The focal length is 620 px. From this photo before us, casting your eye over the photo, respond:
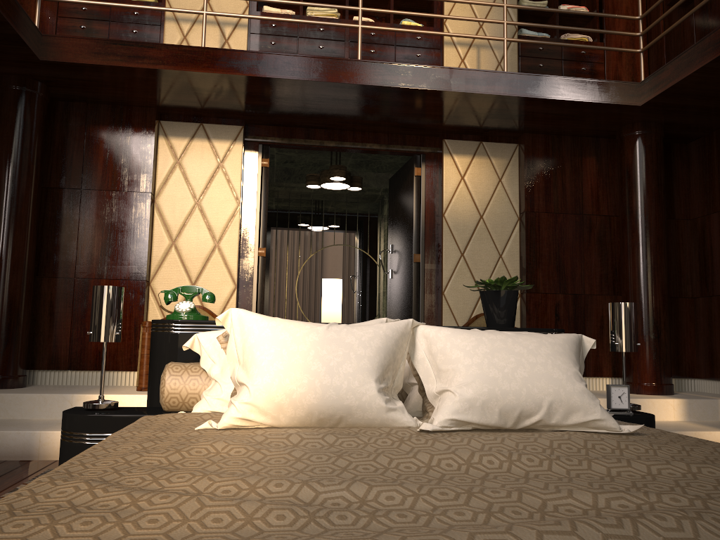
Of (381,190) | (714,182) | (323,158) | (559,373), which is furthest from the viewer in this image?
(381,190)

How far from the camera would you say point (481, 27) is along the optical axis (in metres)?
4.90

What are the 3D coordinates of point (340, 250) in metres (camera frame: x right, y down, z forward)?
(-0.20, -0.20, 6.48)

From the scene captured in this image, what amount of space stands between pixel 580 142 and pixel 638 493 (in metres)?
4.36

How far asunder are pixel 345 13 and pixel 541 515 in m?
4.72

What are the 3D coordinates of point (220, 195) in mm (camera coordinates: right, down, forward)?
(-998, -535, 4456)

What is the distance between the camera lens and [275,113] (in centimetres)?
444

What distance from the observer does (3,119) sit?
3.85 meters

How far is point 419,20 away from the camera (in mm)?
5221

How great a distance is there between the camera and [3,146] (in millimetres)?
3834

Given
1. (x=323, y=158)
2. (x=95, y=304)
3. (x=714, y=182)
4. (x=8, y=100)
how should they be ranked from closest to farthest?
(x=95, y=304), (x=8, y=100), (x=714, y=182), (x=323, y=158)

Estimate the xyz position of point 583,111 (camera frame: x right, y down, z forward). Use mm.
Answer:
(1535, -1091, 4289)

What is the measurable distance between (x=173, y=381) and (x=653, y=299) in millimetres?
3541

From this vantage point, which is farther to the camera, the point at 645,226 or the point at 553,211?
the point at 553,211

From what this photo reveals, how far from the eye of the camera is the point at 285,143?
4.70 metres

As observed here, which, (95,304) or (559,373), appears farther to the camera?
(95,304)

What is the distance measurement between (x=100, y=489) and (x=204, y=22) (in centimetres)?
358

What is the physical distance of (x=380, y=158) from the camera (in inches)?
229

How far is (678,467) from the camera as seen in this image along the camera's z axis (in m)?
1.08

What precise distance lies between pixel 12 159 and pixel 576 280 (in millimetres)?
3922

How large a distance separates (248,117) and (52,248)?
1.62 meters

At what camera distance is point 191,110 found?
441 cm

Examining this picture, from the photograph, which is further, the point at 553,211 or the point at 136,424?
the point at 553,211
